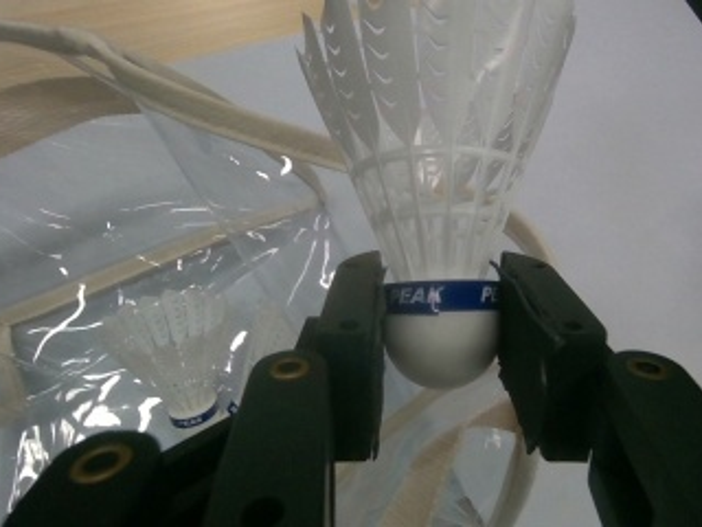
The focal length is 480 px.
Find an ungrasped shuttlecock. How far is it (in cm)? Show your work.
Position in the image: (163, 334)
Opposite edges: (164, 293), (164, 402)
Size in the image = 402 - 293 = 109 px
True size ~ 6.4 cm
Depth = focal length * true size / size in the image = 480 * 6.4 / 109 = 28.2 cm
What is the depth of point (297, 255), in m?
0.326
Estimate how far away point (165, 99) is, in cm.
13.8
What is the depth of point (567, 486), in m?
0.329
